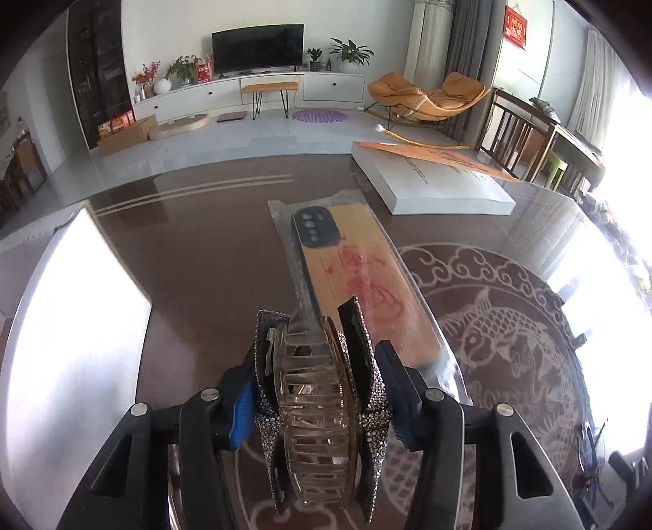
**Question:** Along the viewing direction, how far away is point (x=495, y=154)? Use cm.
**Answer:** It's 165.2 cm away.

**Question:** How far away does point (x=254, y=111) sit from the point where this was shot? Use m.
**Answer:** Depth: 1.957 m.

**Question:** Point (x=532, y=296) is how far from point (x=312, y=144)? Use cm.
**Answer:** Straight line: 163.1 cm.

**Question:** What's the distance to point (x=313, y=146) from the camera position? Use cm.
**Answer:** Its depth is about 148.7 cm.

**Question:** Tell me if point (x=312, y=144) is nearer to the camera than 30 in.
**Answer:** No

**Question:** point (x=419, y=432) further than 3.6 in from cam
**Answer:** No

